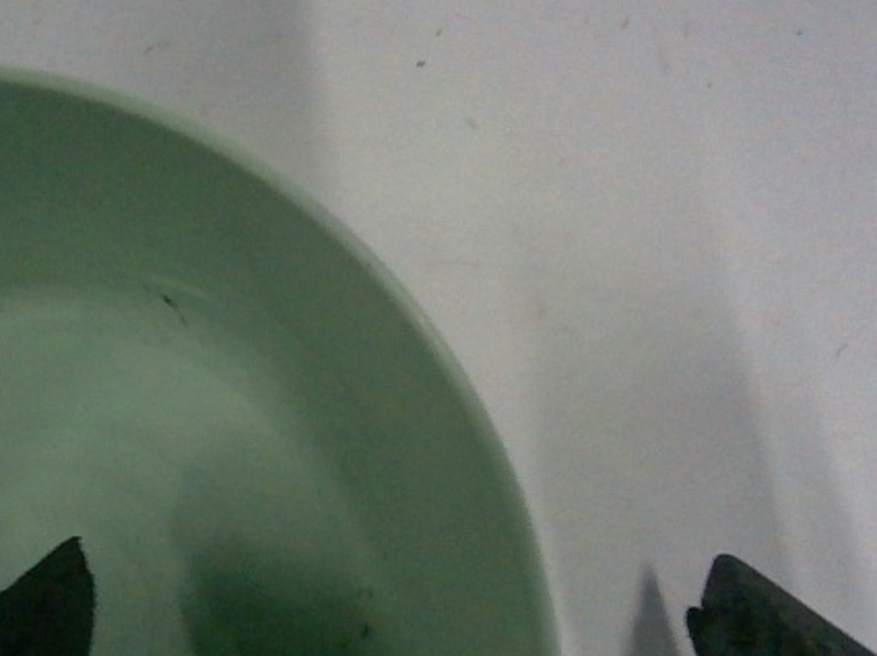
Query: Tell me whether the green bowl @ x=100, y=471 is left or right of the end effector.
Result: left
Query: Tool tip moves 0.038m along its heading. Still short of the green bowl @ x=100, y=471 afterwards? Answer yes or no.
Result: no
